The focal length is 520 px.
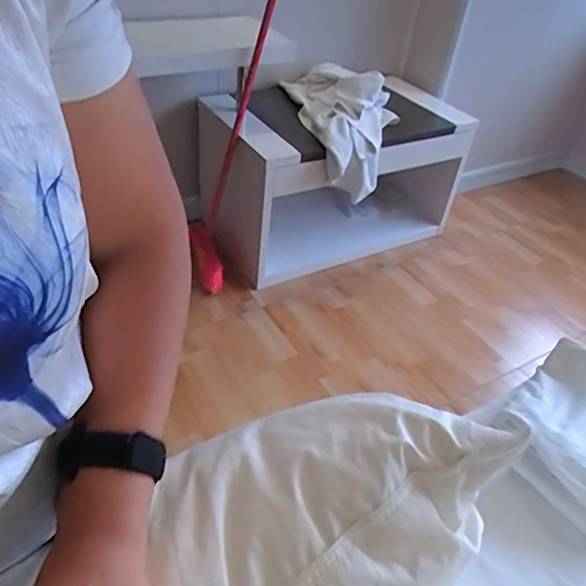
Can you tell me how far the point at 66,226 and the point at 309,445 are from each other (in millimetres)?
255

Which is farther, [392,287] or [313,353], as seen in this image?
[392,287]

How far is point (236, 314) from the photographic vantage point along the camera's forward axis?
168.7cm

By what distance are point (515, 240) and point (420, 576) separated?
1.900m

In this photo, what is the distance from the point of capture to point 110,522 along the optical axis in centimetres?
31.3

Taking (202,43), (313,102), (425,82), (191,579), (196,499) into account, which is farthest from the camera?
(425,82)

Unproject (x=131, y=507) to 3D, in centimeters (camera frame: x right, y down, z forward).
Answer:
(-10.0, 13.3, 32.4)

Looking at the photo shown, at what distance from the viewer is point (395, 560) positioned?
13.96 inches

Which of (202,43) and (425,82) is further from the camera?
(425,82)

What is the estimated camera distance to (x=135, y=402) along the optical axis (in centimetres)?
33.9

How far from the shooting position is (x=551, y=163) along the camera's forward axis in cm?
251.0

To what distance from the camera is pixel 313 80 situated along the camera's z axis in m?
1.674

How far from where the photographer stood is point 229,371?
152.2cm

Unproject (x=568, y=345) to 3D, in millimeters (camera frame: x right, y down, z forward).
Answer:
(458, 88, 870)

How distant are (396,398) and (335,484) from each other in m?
0.108

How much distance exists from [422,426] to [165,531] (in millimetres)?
204

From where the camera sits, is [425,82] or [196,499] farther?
[425,82]

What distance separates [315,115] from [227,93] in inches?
12.03

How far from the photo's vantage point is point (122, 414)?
0.334m

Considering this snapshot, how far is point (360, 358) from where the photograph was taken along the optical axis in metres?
1.550

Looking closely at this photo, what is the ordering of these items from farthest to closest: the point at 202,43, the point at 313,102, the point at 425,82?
the point at 425,82 > the point at 313,102 > the point at 202,43

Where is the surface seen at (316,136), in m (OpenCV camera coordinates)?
(0.067, -0.444, 1.486)

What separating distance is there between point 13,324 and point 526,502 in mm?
722
